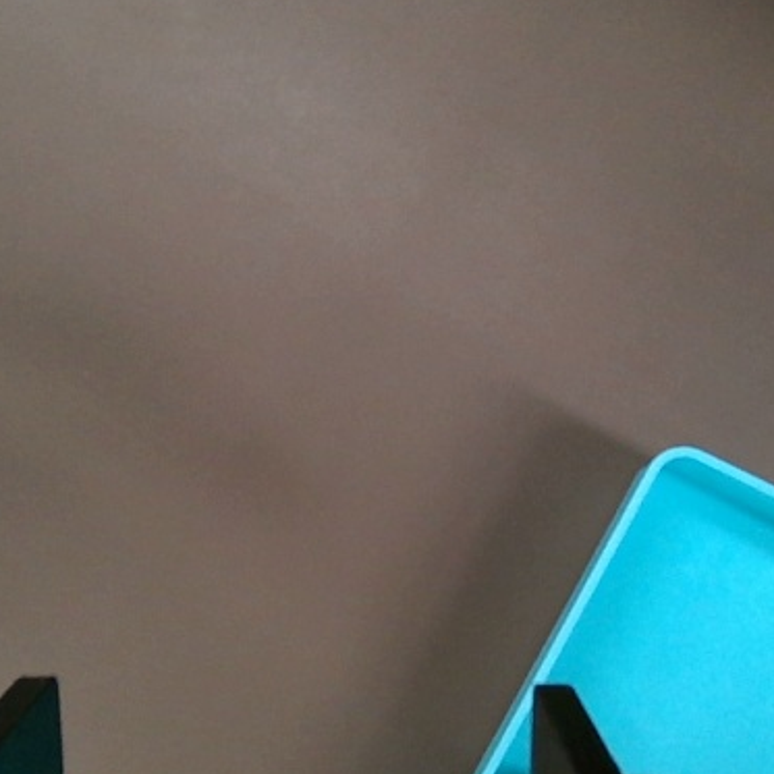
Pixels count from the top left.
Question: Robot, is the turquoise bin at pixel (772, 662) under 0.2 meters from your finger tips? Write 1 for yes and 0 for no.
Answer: 0

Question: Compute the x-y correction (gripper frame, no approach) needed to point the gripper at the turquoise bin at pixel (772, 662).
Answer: 0.217 meters to the right, then 0.091 meters down

